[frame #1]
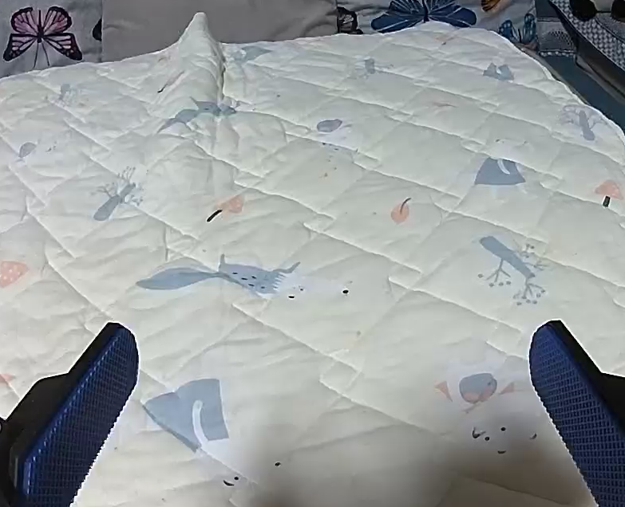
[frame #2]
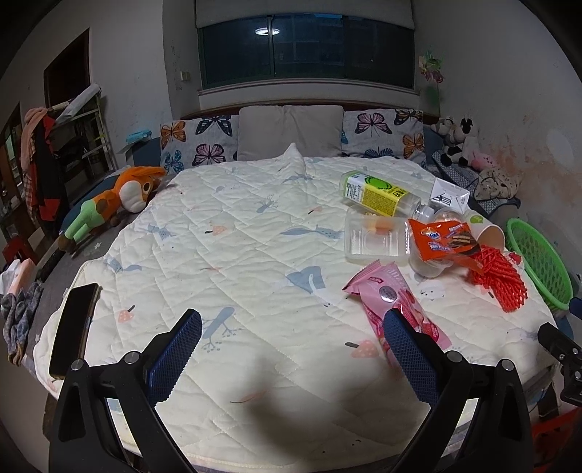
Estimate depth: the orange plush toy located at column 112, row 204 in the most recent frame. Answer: 38.7 centimeters
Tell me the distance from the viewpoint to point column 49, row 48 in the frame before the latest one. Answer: 98.9 centimeters
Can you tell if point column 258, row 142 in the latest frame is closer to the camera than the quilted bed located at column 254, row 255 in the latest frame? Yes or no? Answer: no
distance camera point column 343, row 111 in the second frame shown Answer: 105.6 centimeters
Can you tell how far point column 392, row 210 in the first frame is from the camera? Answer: 34.1 centimeters
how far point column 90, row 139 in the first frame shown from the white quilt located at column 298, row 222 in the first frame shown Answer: 23.2 centimeters
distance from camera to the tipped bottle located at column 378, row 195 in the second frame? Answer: 31.5 centimeters
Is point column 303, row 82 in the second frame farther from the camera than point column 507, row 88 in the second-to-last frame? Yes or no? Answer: yes
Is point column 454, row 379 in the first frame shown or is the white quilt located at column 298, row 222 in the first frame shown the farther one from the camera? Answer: the white quilt located at column 298, row 222 in the first frame shown
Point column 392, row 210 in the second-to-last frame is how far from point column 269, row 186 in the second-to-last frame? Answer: 9.3 centimeters
